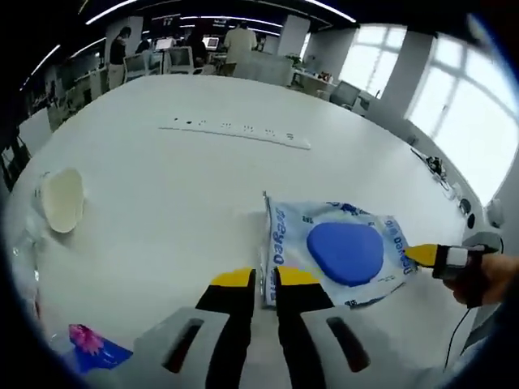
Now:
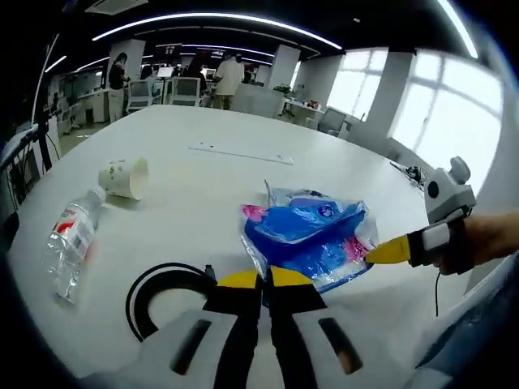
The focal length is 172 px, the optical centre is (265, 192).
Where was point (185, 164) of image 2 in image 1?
[142, 160]
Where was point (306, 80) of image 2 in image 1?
[316, 52]
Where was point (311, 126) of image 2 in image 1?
[323, 98]
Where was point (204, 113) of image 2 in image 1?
[199, 81]
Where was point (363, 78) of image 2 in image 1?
[379, 54]
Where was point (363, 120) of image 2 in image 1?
[378, 97]
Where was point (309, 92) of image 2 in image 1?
[320, 64]
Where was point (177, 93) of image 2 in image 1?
[176, 64]
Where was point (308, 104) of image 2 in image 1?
[319, 76]
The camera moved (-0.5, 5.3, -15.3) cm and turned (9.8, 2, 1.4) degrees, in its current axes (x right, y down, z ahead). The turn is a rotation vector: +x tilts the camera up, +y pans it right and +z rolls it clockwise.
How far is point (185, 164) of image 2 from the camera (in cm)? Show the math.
In image 1: (142, 160)
Lens distortion: too large to triangulate
Depth by eye: about 34.4 cm
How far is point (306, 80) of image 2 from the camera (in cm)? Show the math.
In image 1: (316, 52)
Lens distortion: too large to triangulate
Depth by eye: about 510.4 cm
